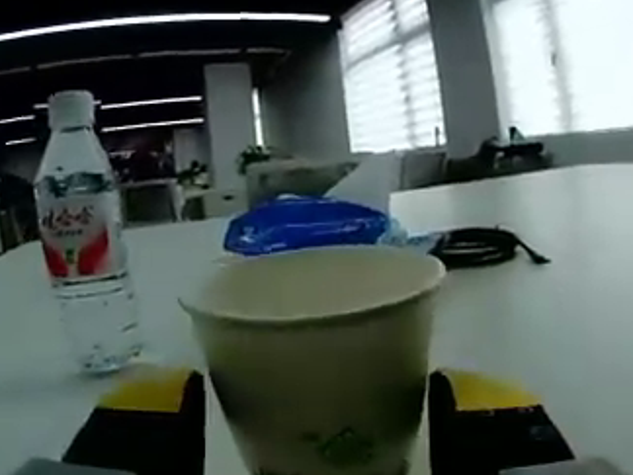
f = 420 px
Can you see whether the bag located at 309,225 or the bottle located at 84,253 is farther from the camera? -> bag
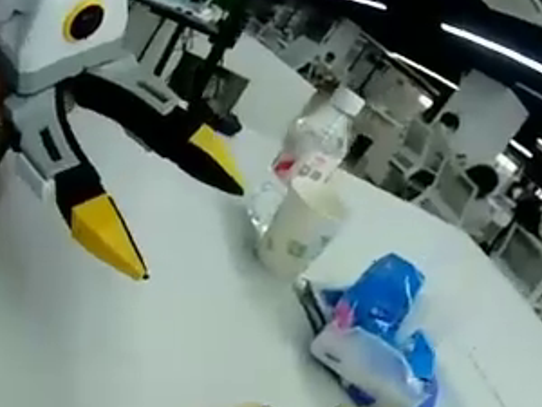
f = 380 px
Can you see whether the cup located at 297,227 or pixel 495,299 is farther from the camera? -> pixel 495,299
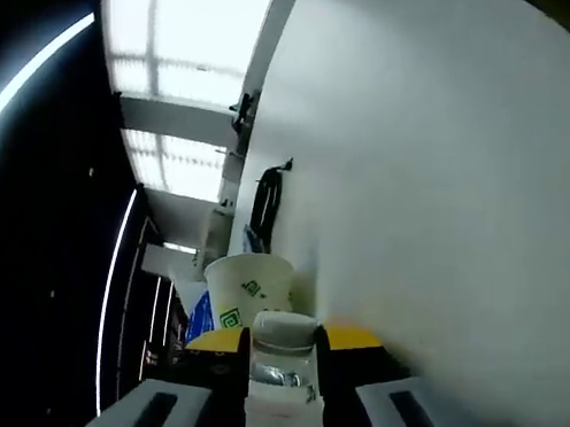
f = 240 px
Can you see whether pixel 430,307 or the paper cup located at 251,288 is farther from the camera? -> paper cup located at 251,288
